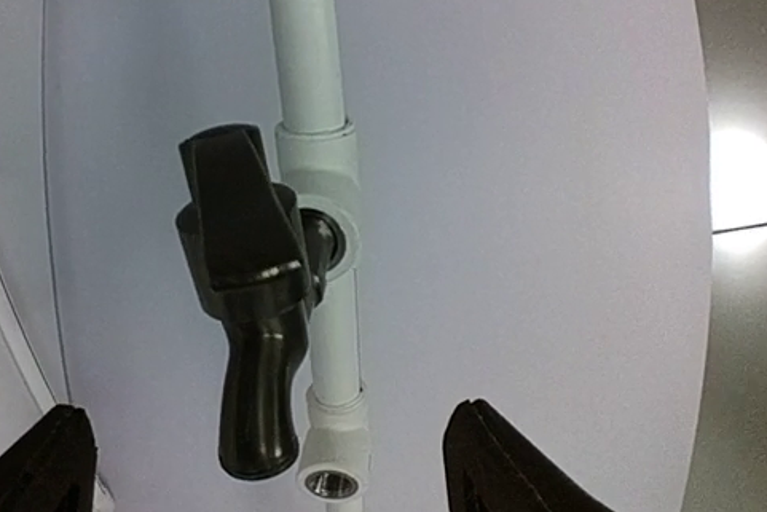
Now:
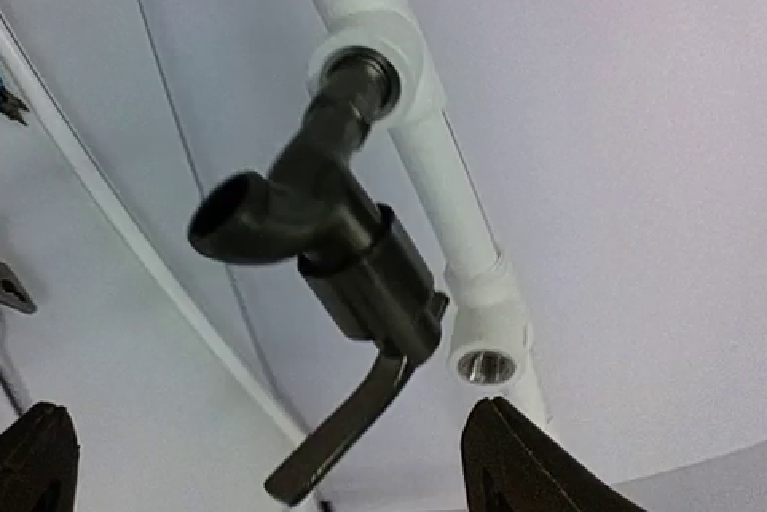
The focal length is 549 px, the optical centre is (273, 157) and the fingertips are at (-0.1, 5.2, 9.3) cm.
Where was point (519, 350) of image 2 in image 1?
[363, 475]
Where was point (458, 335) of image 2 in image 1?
[309, 453]
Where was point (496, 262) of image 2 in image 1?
[358, 396]
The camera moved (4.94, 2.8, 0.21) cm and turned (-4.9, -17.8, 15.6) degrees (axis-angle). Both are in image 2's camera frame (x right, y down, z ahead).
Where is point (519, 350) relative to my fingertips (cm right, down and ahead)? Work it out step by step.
In image 1: (363, 475)
Lens distortion: large, but it mostly cancels out here
Without the rotation = (363, 475) rotated by (4.9, 17.8, -15.6) degrees = (631, 389)
Shift in x = 631 - 519 = 112 px
Pixels from centre = 631 - 273 = 358 px
Depth = (focal length * move right - pixels from centre * move ahead) / shift = (549 * 4.94 - 358 * 0.21) / 112 = (2712.06 - 75.18) / 112 = 2636.88 / 112 = 23.5 cm
Right of the camera: about 11.8 cm
Down from the camera: about 9.3 cm
From the fingertips = (right, down, depth) - fingertips = (11.8, 9.3, 23.5) - (-0.1, 5.2, 9.3) = (11.9, 4.1, 14.2) cm
Between the fingers? no
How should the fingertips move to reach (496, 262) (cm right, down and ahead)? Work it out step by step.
In image 1: (358, 396)
Lens distortion: large, but it mostly cancels out here
Without the rotation = (358, 396) rotated by (4.9, 17.8, -15.6) degrees = (603, 309)
Shift in x = 603 - 496 = 107 px
Pixels from centre = 603 - 273 = 330 px
Depth = (focal length * move right - pixels from centre * move ahead) / shift = (549 * 4.94 - 330 * 0.21) / 107 = (2712.06 - 69.3) / 107 = 2642.76 / 107 = 24.7 cm
Right of the camera: about 10.8 cm
Down from the camera: about 5.1 cm
From the fingertips = (right, down, depth) - fingertips = (10.8, 5.1, 24.7) - (-0.1, 5.2, 9.3) = (10.9, -0.1, 15.4) cm
Between the fingers? no
